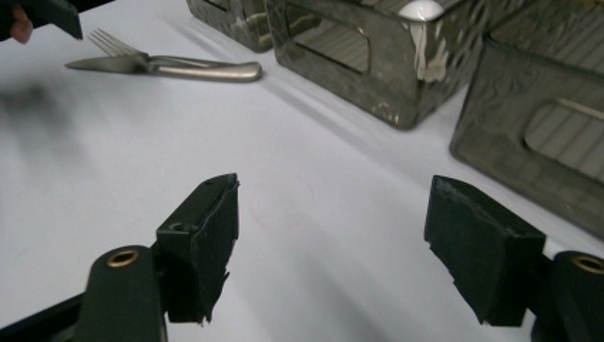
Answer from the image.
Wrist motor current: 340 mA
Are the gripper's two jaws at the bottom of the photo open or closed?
The jaws are open, with a gap between them.
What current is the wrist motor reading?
340 mA
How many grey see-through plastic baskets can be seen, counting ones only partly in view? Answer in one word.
Three
How far back from the lens is the surface at x=306, y=71?
~0.256 metres
The rounded handles seen at x=214, y=69 vs the surface at x=322, y=101, which is nearer the lens?
the surface at x=322, y=101
Given 0.1 metres, is the surface at x=297, y=126 nearer the camera than that? (yes/no)
no
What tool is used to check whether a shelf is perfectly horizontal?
A spirit level
From where this photo was taken, how far away is the surface at x=446, y=44?
~0.177 metres
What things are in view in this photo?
There are grey plastic baskets, a fork, a knife and dark gripper fingers over a white surface.
